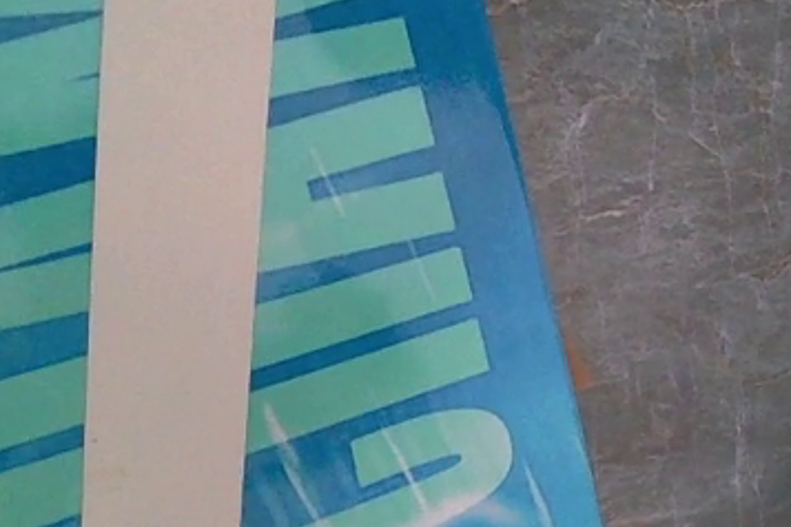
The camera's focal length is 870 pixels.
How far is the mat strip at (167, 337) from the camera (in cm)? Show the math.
Physical size ≈ 2.5 cm
Edge pixels: (90, 334), (252, 342)
Size in pixels = sqrt((252 - 90)^2 + (342 - 334)^2) = 162 px
Distance from the camera = focal length * physical size / size in pixels = 870 * 2.5 / 162 = 13.4 cm
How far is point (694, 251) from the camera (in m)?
0.184
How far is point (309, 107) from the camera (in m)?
0.144
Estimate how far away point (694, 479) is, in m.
0.194
